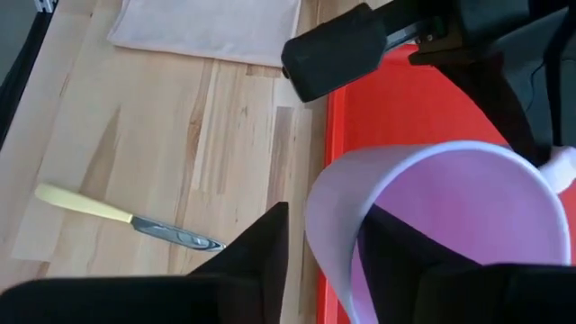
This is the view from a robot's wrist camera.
gripper translation to the beige napkin at (238, 31) = left: 3.2 inches, up: 3.3 inches and forward: 12.8 inches
the yellow-handled knife at (58, 197) horizontal offset from tool tip = left: 10.5 inches
fingertips to the yellow-handled knife at (58, 197) along approach axis = 7.3 inches
